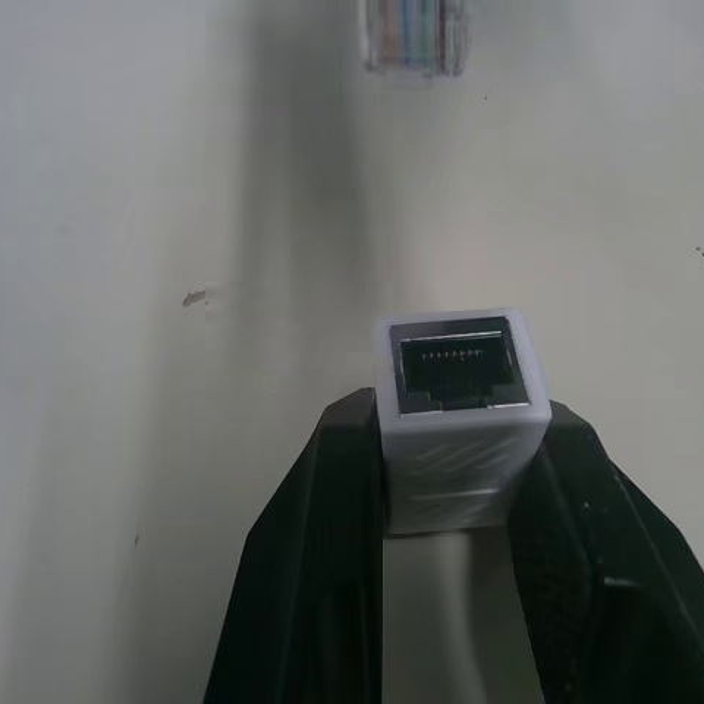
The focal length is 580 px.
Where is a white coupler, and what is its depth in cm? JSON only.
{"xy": [459, 387], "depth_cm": 7.4}
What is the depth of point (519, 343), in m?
0.078
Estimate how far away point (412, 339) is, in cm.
7.9
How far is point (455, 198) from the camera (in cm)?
13.4
